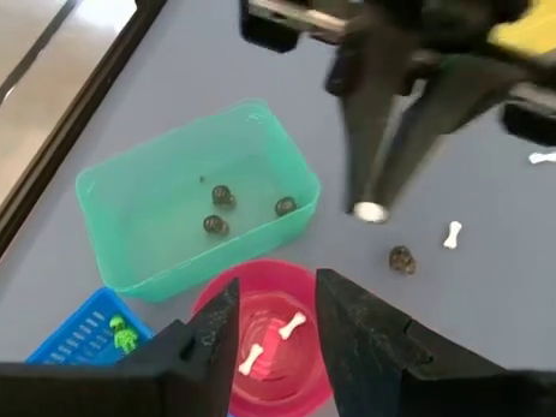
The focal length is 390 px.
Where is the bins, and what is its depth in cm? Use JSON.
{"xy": [193, 197], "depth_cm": 39.6}
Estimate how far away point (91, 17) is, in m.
1.931
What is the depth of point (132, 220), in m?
0.391
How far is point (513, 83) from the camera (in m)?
0.163
